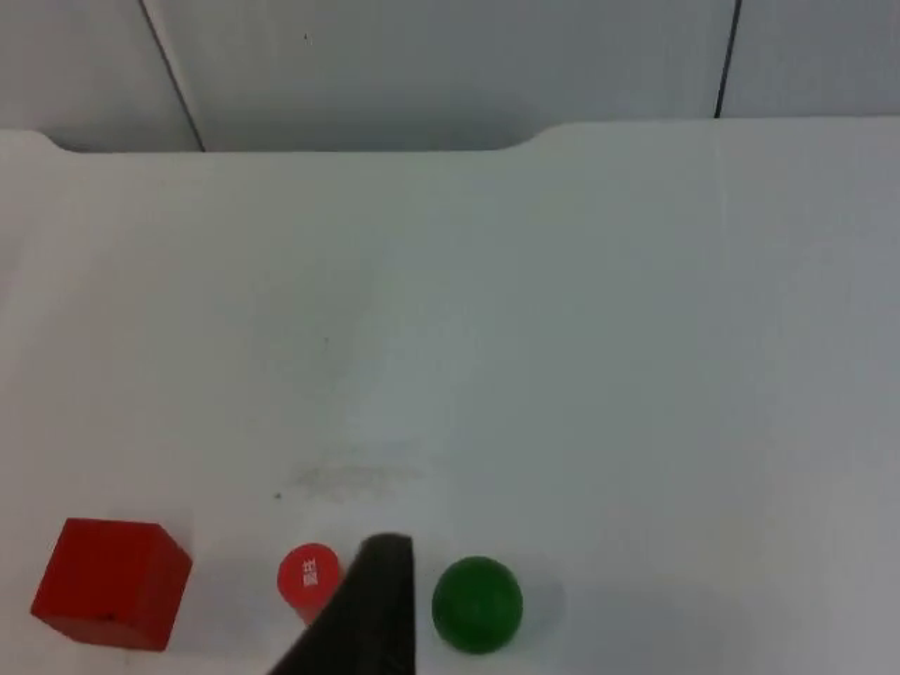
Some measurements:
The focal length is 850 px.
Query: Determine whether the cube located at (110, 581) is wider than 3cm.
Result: yes
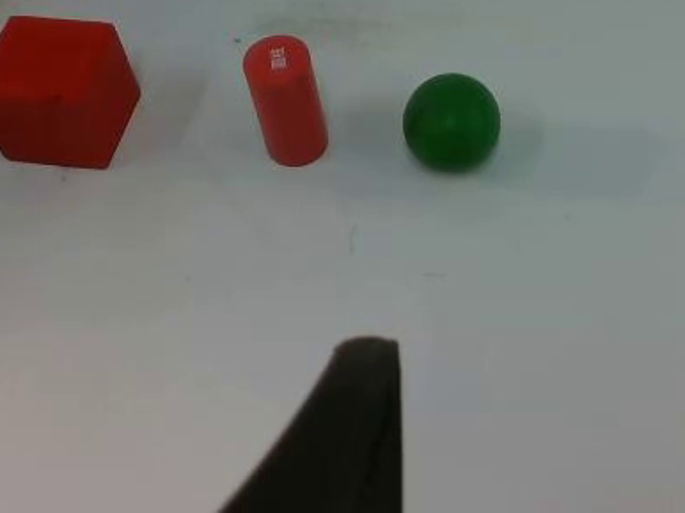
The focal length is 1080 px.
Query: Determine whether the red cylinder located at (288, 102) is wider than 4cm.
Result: no
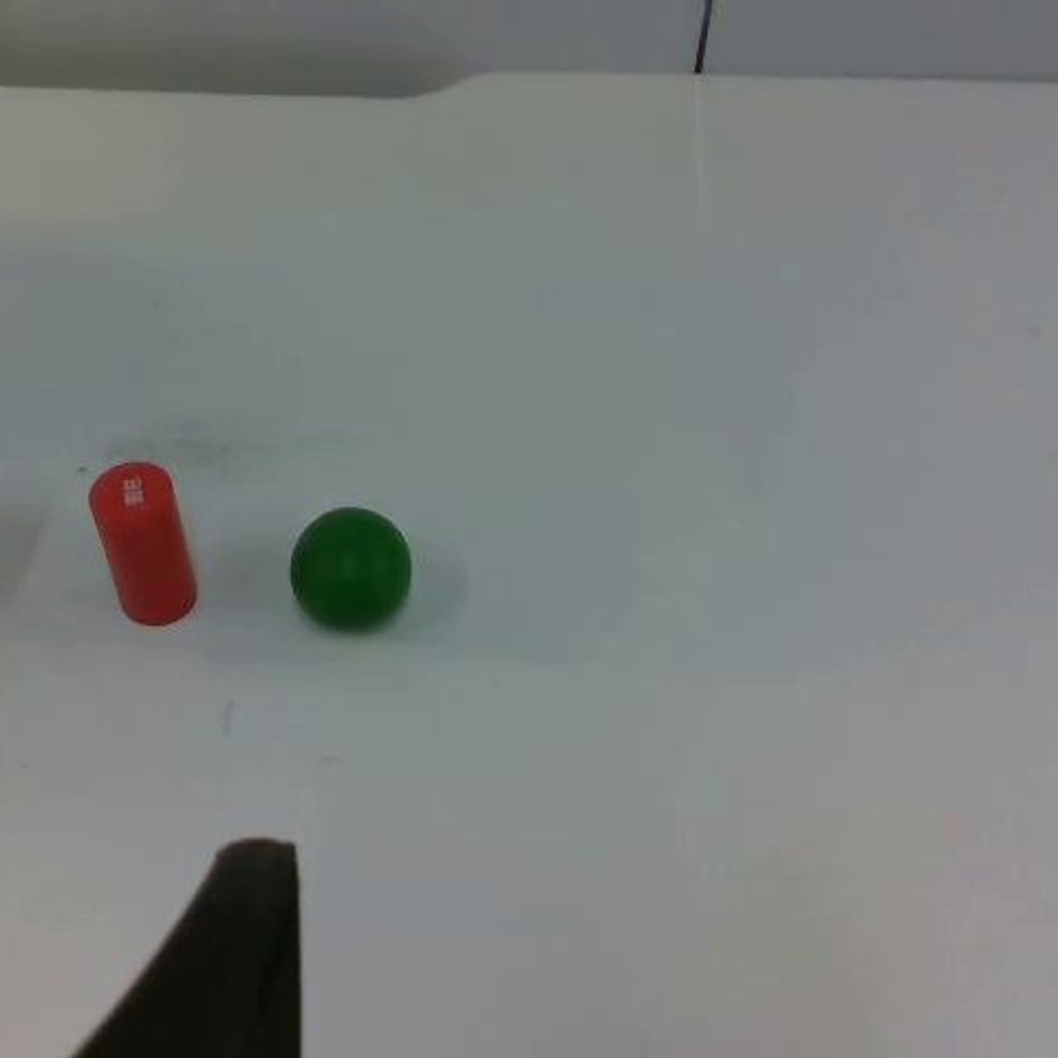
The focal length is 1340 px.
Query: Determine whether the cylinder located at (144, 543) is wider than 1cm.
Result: yes
